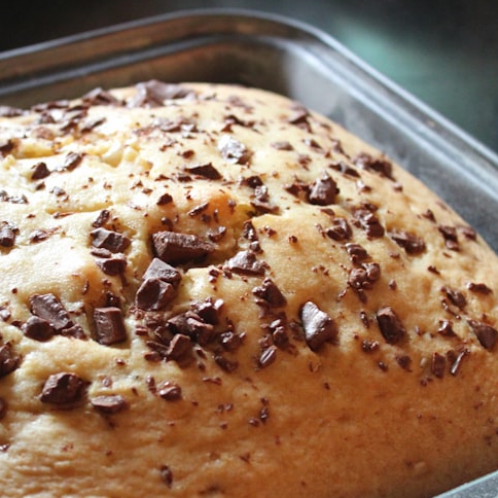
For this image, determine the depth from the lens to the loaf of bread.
It's about 0.401 metres away.
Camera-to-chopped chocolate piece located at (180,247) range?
0.421 metres or so.
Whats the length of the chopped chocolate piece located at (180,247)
0.018 metres end to end.
